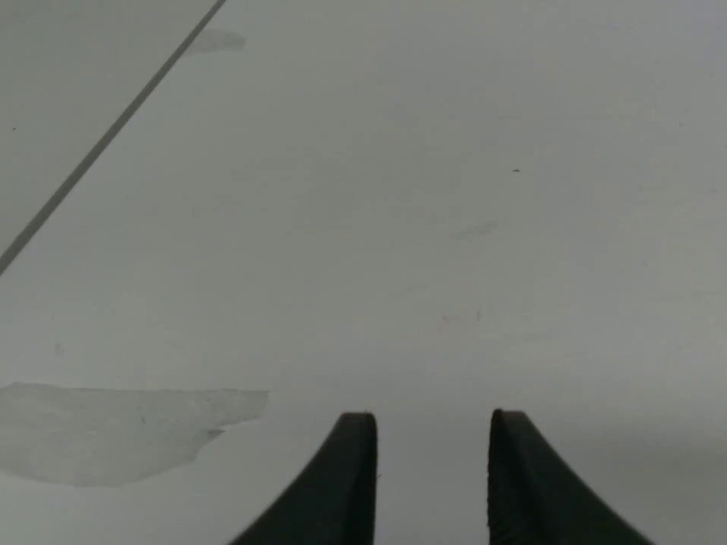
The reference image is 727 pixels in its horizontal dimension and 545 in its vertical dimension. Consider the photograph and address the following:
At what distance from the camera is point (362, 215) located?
36.2 centimetres

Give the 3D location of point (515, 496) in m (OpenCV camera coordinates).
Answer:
(0.020, 0.030, 0.090)

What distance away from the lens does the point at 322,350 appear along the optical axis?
29.9 centimetres

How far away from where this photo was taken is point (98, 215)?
41.1 centimetres

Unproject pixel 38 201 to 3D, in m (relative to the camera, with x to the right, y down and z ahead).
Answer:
(-0.199, -0.043, 0.436)

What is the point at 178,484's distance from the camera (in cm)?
26.5

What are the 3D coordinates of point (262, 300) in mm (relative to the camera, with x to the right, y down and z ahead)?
(-48, 13, 330)

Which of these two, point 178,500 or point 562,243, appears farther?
point 562,243

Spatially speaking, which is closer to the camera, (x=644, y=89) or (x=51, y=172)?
(x=644, y=89)

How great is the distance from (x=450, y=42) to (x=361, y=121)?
10.7 centimetres

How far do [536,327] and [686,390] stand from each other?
0.063 m

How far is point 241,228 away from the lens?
375 mm

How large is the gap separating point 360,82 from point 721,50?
0.226 meters

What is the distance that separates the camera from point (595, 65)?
421 millimetres

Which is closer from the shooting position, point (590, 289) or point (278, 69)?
point (590, 289)

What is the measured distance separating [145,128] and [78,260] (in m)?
0.132

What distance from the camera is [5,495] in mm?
279

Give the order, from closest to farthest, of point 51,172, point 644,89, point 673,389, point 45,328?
1. point 673,389
2. point 45,328
3. point 644,89
4. point 51,172

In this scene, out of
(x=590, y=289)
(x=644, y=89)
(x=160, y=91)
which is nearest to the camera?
(x=590, y=289)

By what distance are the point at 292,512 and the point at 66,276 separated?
0.328 meters

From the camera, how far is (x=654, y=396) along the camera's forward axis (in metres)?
0.248

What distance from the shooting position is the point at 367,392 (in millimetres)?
278

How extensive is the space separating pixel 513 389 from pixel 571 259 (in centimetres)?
7.7
